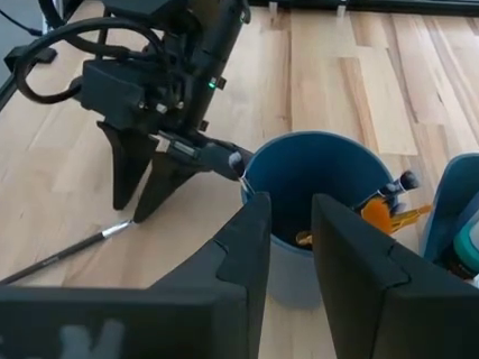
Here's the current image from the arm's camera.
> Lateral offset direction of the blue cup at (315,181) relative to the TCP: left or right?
Right.
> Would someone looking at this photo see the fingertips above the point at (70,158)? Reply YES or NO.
NO.
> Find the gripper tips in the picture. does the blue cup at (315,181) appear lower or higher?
Higher.
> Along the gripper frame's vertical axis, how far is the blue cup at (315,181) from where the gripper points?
1.4 in down.
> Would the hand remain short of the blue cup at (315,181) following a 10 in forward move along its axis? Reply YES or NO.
NO.
